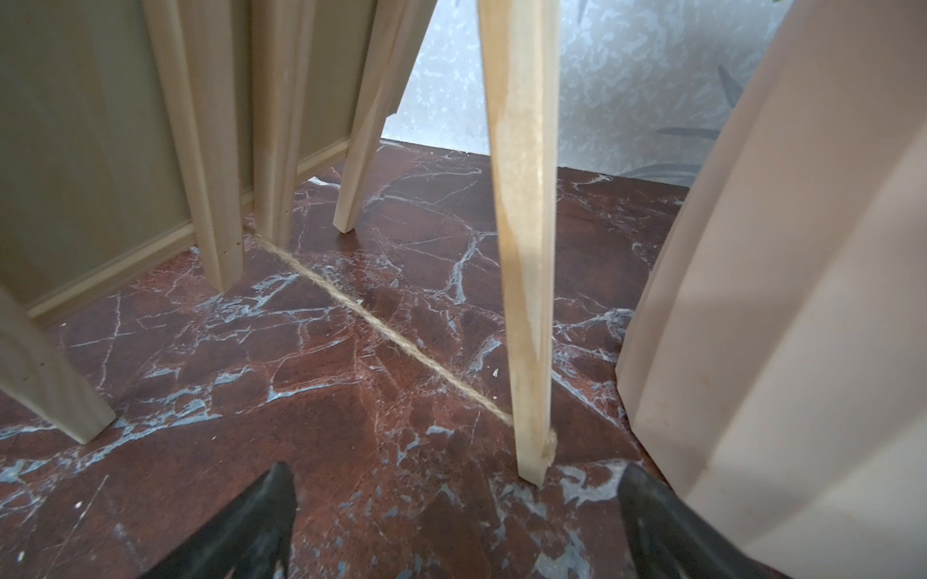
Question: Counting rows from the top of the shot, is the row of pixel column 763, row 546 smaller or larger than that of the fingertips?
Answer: Larger

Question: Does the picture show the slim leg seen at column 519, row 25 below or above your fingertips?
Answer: Above

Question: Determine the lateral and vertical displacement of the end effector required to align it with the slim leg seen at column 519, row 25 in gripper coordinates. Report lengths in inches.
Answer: 0.4 inches to the right and 4.0 inches up

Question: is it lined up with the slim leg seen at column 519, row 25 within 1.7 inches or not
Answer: Nope

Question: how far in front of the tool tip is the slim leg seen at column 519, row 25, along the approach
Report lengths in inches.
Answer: 0.4 inches

